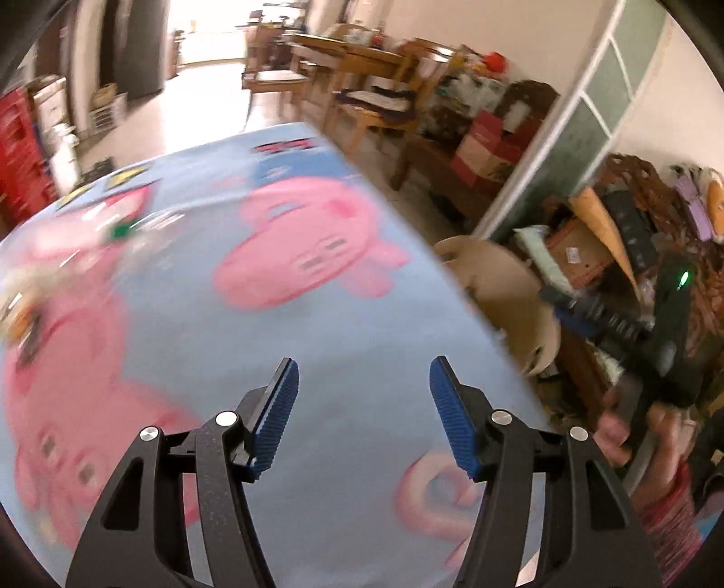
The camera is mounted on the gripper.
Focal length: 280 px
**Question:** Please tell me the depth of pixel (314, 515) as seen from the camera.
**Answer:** I'd say 122 mm.

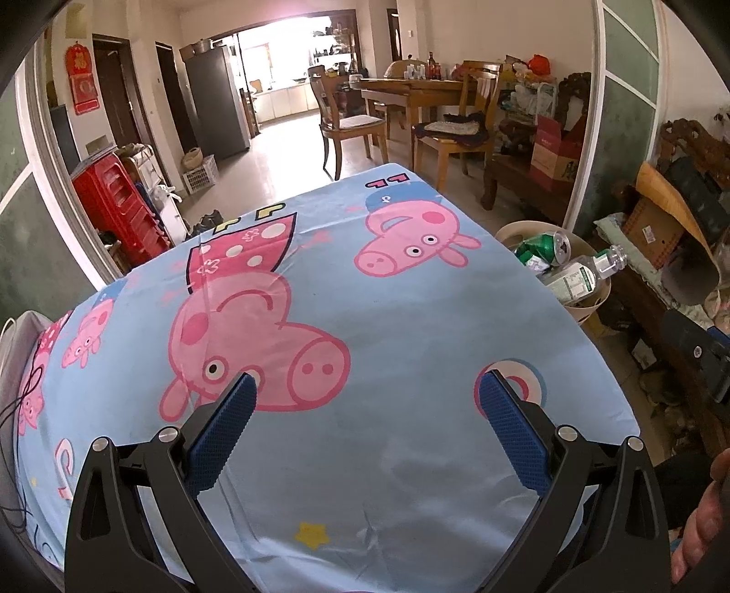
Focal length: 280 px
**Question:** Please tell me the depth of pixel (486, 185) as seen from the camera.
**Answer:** I'd say 1538 mm.

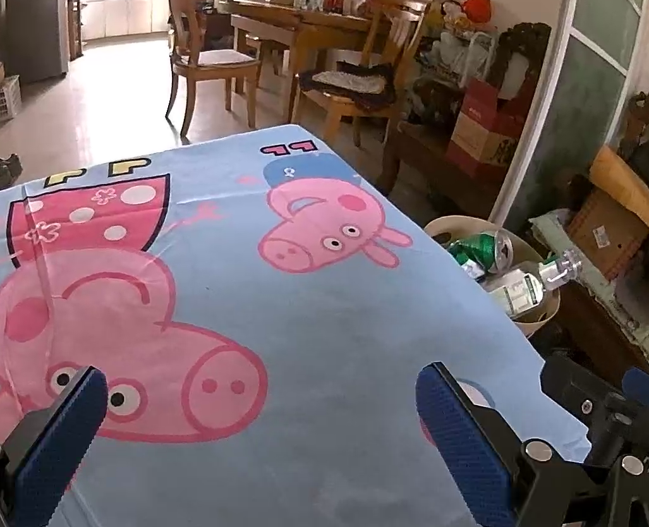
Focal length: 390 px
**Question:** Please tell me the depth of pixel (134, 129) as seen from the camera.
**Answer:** I'd say 2125 mm.

